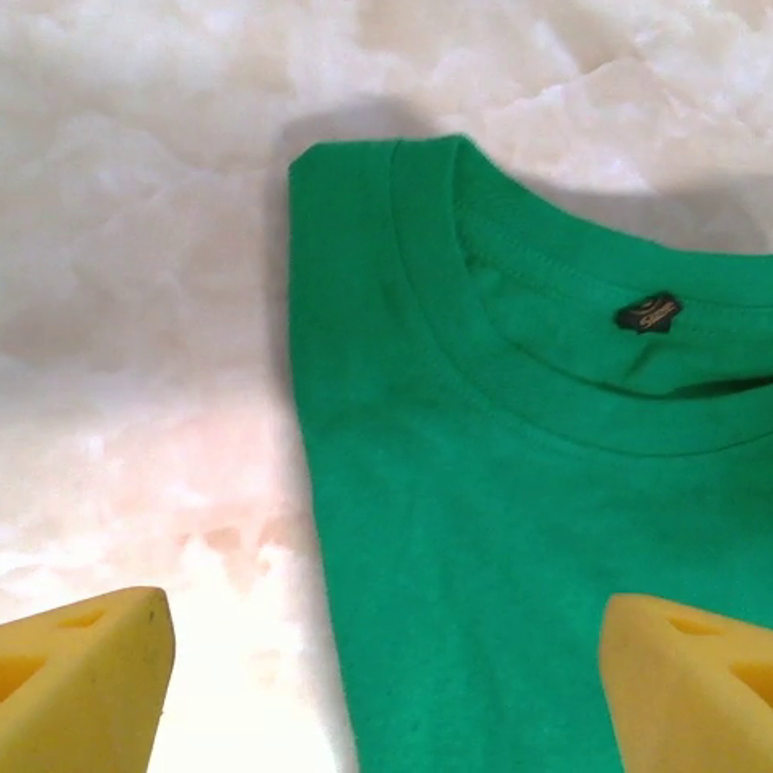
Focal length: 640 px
**Question:** To reach the green cloth at [524, 458] in this image, which way should the small dark tag at [653, 314] go vertically?
(A) up
(B) down
**Answer:** (B) down

**Question:** Pick the green cloth at [524, 458] as your reference: is the small dark tag at [653, 314] to the left or to the right in the frame?
(A) right
(B) left
**Answer:** (A) right

